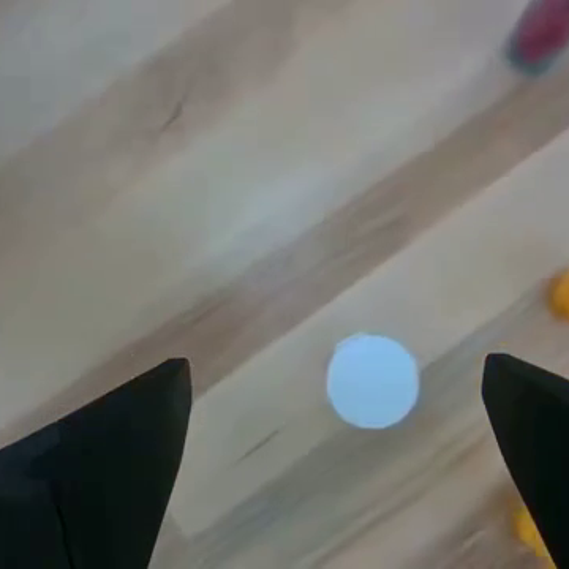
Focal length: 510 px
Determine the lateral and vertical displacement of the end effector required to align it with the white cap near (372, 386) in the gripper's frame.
Right 1.6 centimetres, down 2.6 centimetres.

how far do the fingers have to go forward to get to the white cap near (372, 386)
4.2 centimetres.

